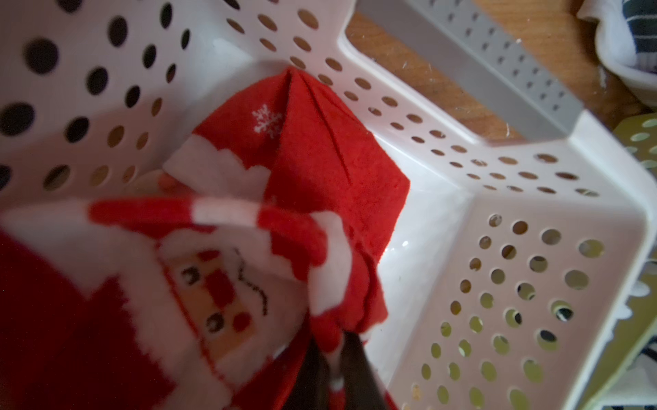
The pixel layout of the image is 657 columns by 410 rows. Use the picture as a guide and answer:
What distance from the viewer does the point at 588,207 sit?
0.105 meters

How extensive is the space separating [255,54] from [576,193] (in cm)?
16.3

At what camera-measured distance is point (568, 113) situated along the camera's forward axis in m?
0.074

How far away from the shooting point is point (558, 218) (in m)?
0.118

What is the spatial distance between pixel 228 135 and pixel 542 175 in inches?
5.73

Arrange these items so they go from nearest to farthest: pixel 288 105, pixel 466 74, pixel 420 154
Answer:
pixel 466 74 < pixel 288 105 < pixel 420 154

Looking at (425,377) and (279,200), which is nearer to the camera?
(279,200)

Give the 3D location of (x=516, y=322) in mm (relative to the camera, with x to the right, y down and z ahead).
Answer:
(96, 61, 121)

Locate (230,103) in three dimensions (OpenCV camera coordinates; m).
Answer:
(-0.047, -0.041, 0.107)

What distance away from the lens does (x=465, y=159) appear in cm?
12.4

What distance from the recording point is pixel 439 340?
0.494ft

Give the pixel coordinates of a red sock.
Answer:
(295, 241)

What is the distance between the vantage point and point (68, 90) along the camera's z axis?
0.060 m

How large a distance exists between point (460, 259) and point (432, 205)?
4.0cm

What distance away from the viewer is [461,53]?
0.210 feet

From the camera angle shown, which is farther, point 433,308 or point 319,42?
point 433,308

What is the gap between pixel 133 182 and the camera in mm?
102

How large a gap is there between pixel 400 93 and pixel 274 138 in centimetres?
6.0
